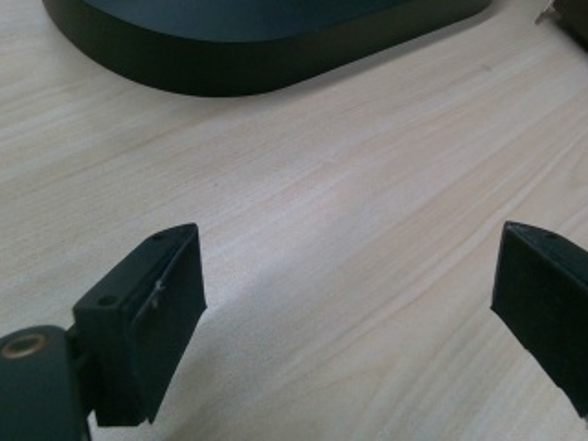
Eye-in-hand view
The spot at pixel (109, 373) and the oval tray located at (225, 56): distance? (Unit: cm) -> 12.6 centimetres
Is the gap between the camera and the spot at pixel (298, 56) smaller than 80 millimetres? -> no
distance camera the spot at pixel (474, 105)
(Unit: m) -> 0.207 metres
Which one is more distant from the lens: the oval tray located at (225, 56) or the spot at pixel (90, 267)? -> the oval tray located at (225, 56)
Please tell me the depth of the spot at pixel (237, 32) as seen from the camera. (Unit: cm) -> 15.4 centimetres
